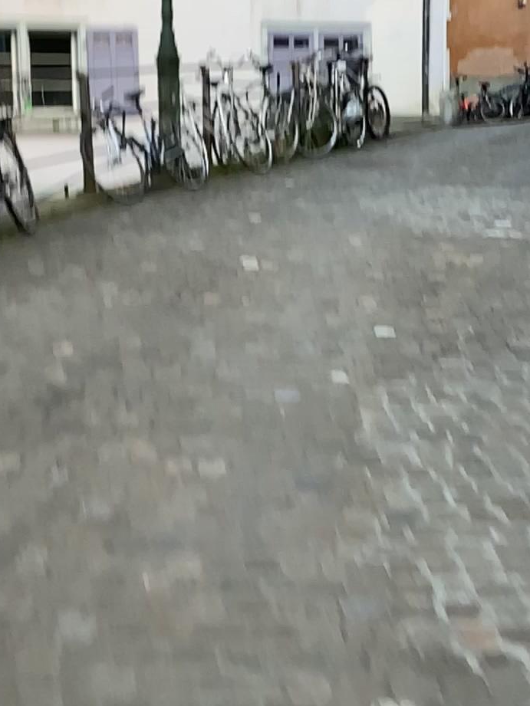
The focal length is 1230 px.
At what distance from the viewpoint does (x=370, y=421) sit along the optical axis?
12.8 ft

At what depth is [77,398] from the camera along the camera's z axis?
4025 mm

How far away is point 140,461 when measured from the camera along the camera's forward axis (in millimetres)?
3524

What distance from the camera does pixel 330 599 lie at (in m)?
2.79

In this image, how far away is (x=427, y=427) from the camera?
12.6ft

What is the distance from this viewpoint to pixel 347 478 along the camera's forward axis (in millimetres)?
3443

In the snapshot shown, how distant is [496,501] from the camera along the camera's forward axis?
3.31 m

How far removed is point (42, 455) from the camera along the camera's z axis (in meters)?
3.54
